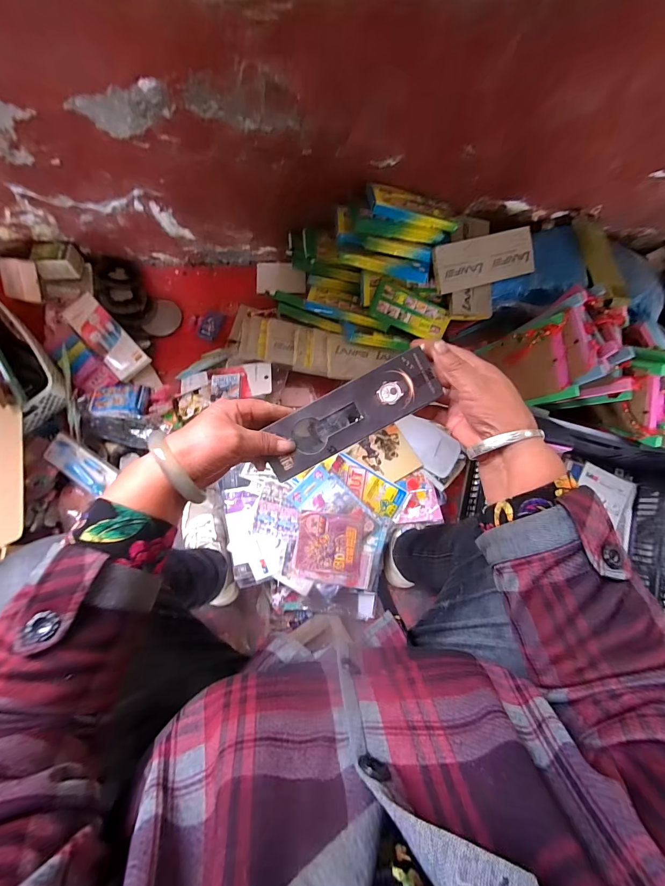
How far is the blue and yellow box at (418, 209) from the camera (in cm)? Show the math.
Edges: (367, 197), (458, 221)
Physical size: about 17.8 cm
Size in the image = sqrt((458 - 367)^2 + (221 - 197)^2) = 94 px
Focal length: about 350 px
Distance = focal length * physical size / size in the image = 350 * 17.8 / 94 = 66.3 cm
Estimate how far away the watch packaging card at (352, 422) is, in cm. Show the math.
Edges: (269, 460), (434, 372)
Physical size: about 18.6 cm
Size in the image = sqrt((434 - 269)^2 + (460 - 372)^2) = 187 px
Distance = focal length * physical size / size in the image = 350 * 18.6 / 187 = 34.8 cm
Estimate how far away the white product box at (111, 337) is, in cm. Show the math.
Edges: (72, 302), (139, 373)
Physical size: about 21.6 cm
Size in the image = sqrt((139 - 72)^2 + (373 - 302)^2) = 98 px
Distance = focal length * physical size / size in the image = 350 * 21.6 / 98 = 77.1 cm
